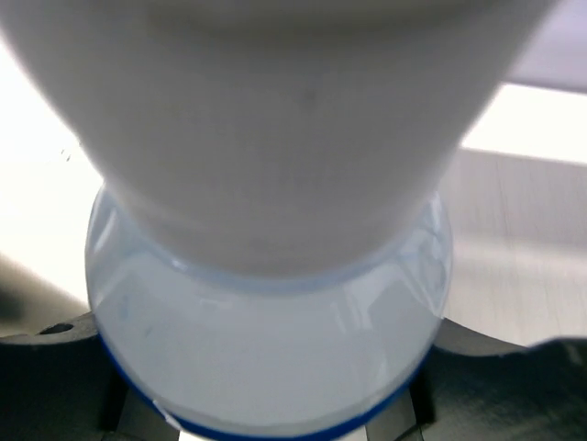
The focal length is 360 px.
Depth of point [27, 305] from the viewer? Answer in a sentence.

Point [27, 305] appears at a camera distance of 26.8 cm.

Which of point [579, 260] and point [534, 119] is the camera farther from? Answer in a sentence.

Looking at point [579, 260] and point [534, 119], the one further back is point [534, 119].

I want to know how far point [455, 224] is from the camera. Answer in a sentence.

Point [455, 224] lies at roughly 24.1 cm from the camera.

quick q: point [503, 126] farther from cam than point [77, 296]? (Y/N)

Y.

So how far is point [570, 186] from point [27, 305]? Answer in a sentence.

The 3D distance between point [570, 186] and point [27, 305] comes to 41.3 cm.

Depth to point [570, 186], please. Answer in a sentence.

The camera is separated from point [570, 186] by 25.9 cm.

